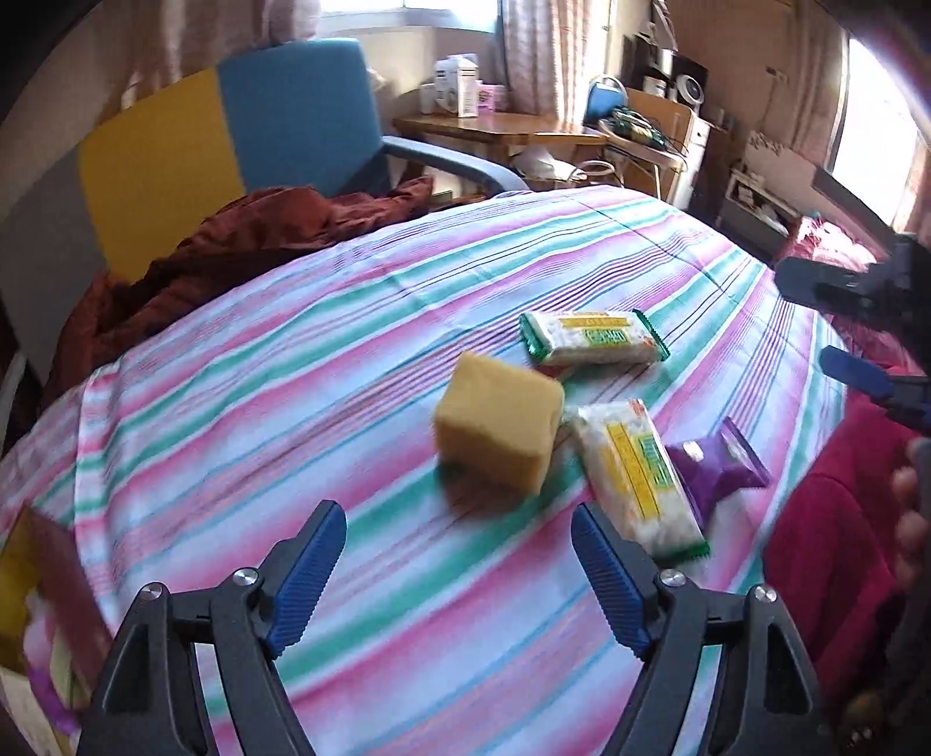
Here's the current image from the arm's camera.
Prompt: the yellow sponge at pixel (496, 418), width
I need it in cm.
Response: 6.1 cm or so.

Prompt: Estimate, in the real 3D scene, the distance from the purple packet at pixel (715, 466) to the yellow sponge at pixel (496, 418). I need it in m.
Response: I'd say 0.133 m.

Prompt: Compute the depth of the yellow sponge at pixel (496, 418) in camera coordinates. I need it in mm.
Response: The depth is 178 mm.

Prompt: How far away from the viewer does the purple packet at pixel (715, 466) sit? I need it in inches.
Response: It's roughly 6.5 in from the lens.

